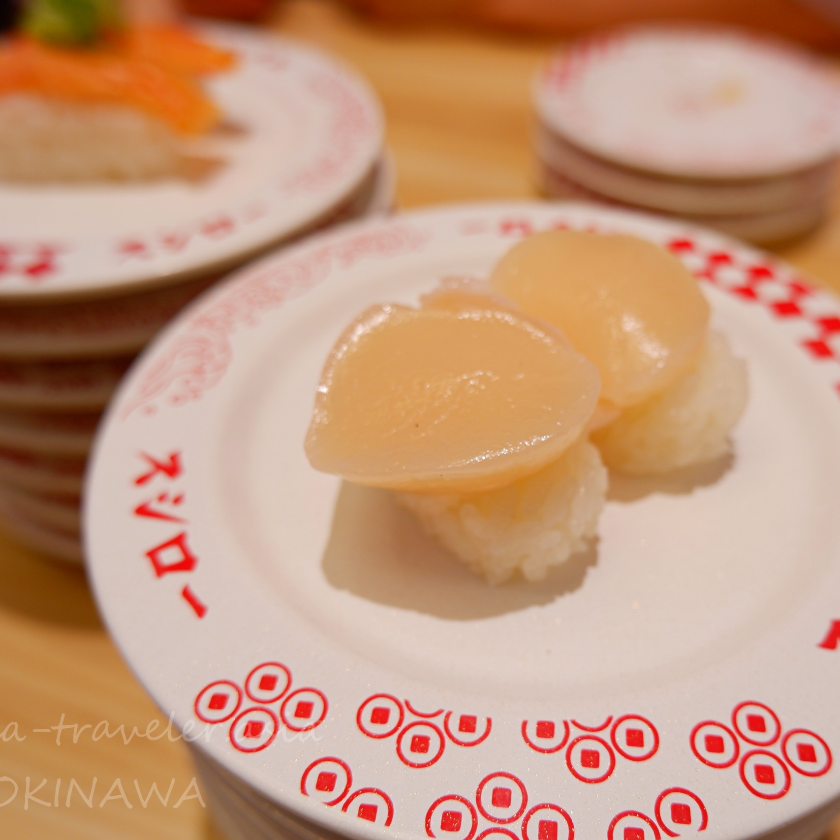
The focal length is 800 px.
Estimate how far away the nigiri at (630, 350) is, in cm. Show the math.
Edge pixels: (554, 229), (706, 461)
True size: about 4.9 cm
Apparent size = sqrt((706 - 554)^2 + (461 - 229)^2) = 277 px
Depth = focal length * true size / apparent size = 800 * 4.9 / 277 = 14.2 cm
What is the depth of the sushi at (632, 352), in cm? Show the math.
Edge pixels: (557, 229), (710, 461)
True size: about 4.9 cm
Apparent size = sqrt((710 - 557)^2 + (461 - 229)^2) = 278 px
Depth = focal length * true size / apparent size = 800 * 4.9 / 278 = 14.1 cm
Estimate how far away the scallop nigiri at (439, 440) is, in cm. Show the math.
Edge pixels: (338, 339), (600, 512)
True size: about 5.1 cm
Apparent size = sqrt((600 - 338)^2 + (512 - 339)^2) = 314 px
Depth = focal length * true size / apparent size = 800 * 5.1 / 314 = 13.0 cm
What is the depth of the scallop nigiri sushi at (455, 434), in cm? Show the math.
Edge pixels: (338, 339), (601, 511)
True size: about 5.1 cm
Apparent size = sqrt((601 - 338)^2 + (511 - 339)^2) = 314 px
Depth = focal length * true size / apparent size = 800 * 5.1 / 314 = 13.0 cm
